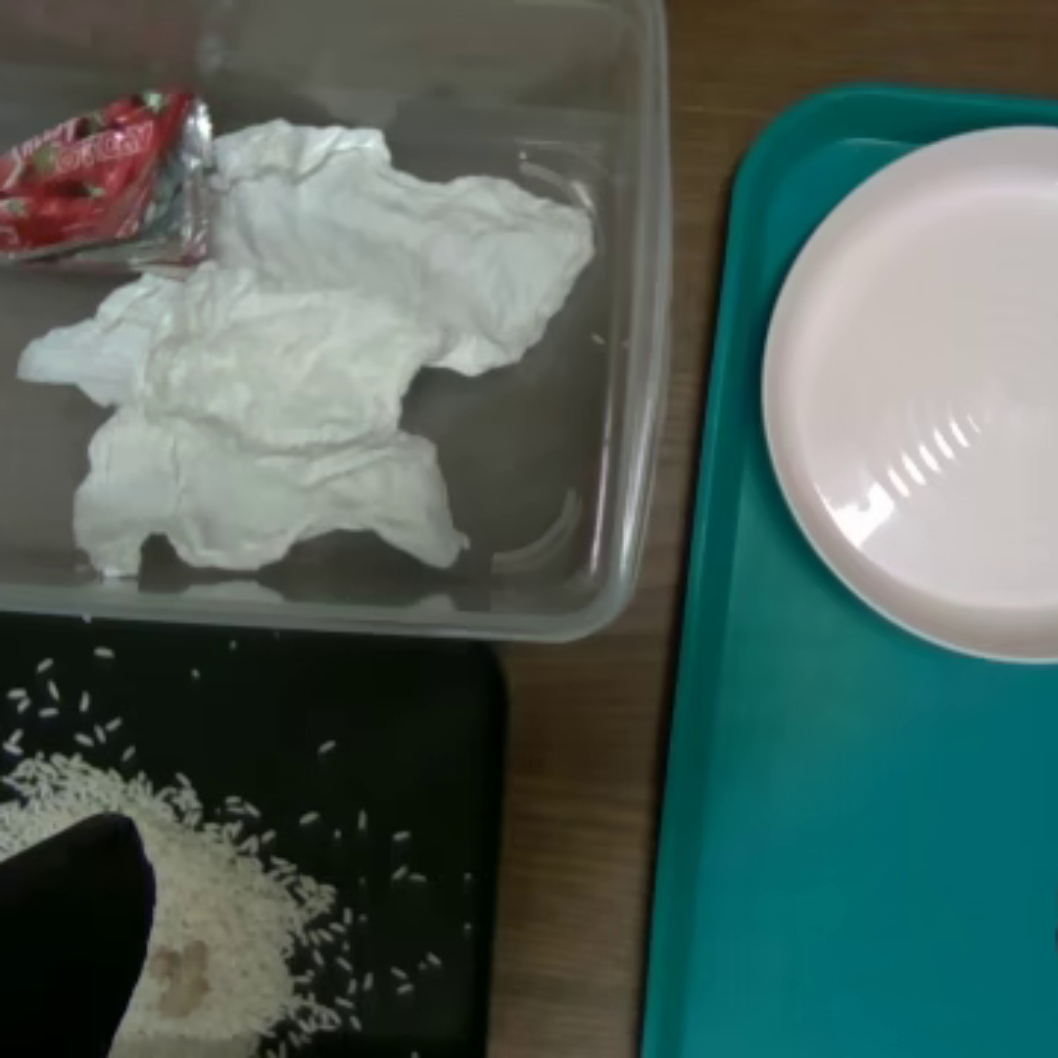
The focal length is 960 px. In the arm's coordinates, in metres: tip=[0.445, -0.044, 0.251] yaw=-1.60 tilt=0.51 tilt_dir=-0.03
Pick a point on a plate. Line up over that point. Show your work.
Plate: at (1035, 351)
Going straight down, the gripper lands at: (605, 661)
Offset right in the picture: about 0.157 m
Offset up in the picture: about 0.116 m
Picture right, in the arm's axes = (cos(yaw), sin(yaw)) = (cos(-1.60), sin(-1.60)) = (-0.029, -1.000)
Picture up, in the arm's axes = (-sin(yaw), cos(yaw)) = (1.000, -0.029)
Move = offset right * picture right + offset up * picture up = 0.157 * (-0.029, -1.000) + 0.116 * (1.000, -0.029) = (0.111, -0.160) m
New position = tip + move = (0.445, -0.044) + (0.111, -0.160) = (0.556, -0.204) m
Distance to move = sqrt(0.111^2 + (-0.160)^2) = 0.195 m
Lined up before the move (within 0.02 m)? 0.195 >= 0.02, so no
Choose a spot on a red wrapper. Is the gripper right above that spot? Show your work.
Red wrapper: at (89, 201)
Going straight down, the gripper lands at: (605, 661)
Offset right in the picture: about -0.175 m
Offset up in the picture: about 0.154 m
Picture right, in the arm's axes = (cos(yaw), sin(yaw)) = (cos(-1.60), sin(-1.60)) = (-0.029, -1.000)
Picture up, in the arm's axes = (-sin(yaw), cos(yaw)) = (1.000, -0.029)
Move = offset right * picture right + offset up * picture up = -0.175 * (-0.029, -1.000) + 0.154 * (1.000, -0.029) = (0.159, 0.171) m
New position = tip + move = (0.445, -0.044) + (0.159, 0.171) = (0.604, 0.127) m
Distance to move = sqrt(0.159^2 + 0.171^2) = 0.233 m
Lined up (within 0.02 m)? 0.233 >= 0.02, so no
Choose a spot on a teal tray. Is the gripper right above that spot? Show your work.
Teal tray: at (897, 774)
Going straight down, the gripper lands at: (605, 661)
Offset right in the picture: about 0.107 m
Offset up in the picture: about -0.039 m
Picture right, in the arm's axes = (cos(yaw), sin(yaw)) = (cos(-1.60), sin(-1.60)) = (-0.029, -1.000)
Picture up, in the arm's axes = (-sin(yaw), cos(yaw)) = (1.000, -0.029)
Move = offset right * picture right + offset up * picture up = 0.107 * (-0.029, -1.000) + (-0.039) * (1.000, -0.029) = (-0.042, -0.106) m
New position = tip + move = (0.445, -0.044) + (-0.042, -0.106) = (0.403, -0.150) m
Distance to move = sqrt((-0.042)^2 + (-0.106)^2) = 0.114 m
Lined up (within 0.02 m)? 0.114 >= 0.02, so no
